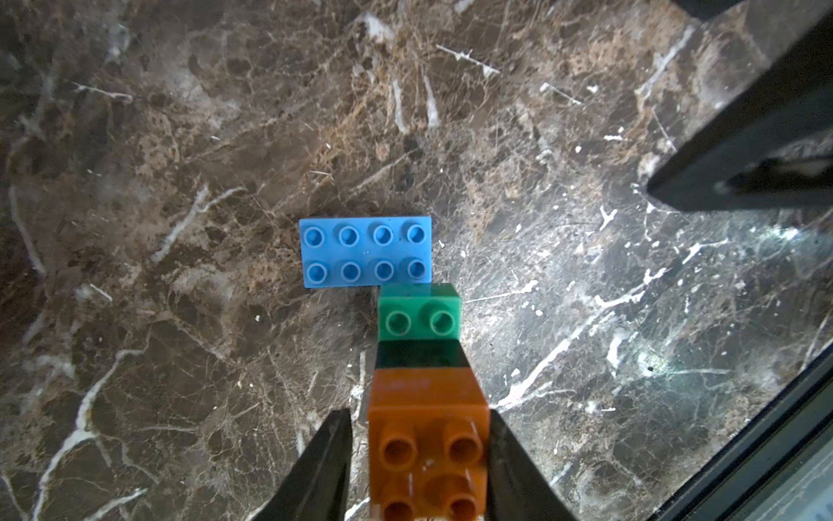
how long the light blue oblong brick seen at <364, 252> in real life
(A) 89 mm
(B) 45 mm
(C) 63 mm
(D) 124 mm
C
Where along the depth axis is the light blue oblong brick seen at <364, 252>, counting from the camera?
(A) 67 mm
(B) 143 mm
B
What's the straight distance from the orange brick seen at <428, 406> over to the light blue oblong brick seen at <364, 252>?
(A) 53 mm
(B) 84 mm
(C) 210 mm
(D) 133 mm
B
